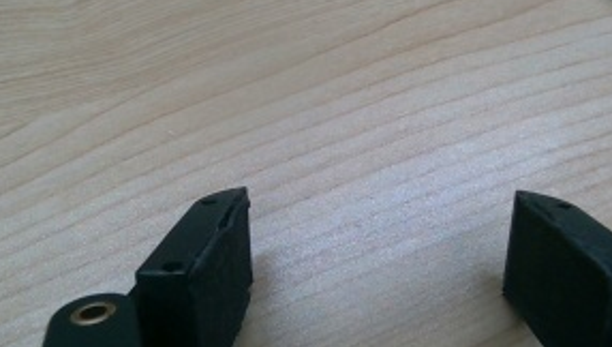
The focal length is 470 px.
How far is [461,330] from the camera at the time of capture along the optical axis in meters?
0.098

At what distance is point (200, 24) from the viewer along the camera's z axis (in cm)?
15.7

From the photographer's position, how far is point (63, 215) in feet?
0.391

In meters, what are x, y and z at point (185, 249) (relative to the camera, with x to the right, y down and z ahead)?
(-0.018, 0.012, 0.071)

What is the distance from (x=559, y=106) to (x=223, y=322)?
112mm

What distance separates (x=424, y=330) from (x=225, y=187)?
60 mm

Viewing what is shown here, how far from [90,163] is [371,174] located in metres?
0.075

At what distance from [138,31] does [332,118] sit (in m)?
0.073

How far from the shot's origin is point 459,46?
0.480 ft

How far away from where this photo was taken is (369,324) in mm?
100

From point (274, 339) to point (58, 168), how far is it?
2.95 inches

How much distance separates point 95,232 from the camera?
0.116 metres

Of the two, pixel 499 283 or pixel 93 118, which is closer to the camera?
pixel 499 283

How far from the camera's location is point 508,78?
13.8 cm

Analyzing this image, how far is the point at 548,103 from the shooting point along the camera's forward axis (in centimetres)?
13.2

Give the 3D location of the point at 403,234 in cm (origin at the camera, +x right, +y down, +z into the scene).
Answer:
(2.4, 1.5, 11.1)

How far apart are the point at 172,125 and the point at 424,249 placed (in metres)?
0.077

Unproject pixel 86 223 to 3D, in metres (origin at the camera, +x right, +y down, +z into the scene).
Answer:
(-0.054, 0.013, 0.117)

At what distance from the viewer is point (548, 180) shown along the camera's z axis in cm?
11.8

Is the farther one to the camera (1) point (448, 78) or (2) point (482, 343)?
(1) point (448, 78)

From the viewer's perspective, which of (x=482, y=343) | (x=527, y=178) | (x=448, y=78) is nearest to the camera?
(x=482, y=343)

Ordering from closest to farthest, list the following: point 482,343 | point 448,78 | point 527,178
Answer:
point 482,343 < point 527,178 < point 448,78
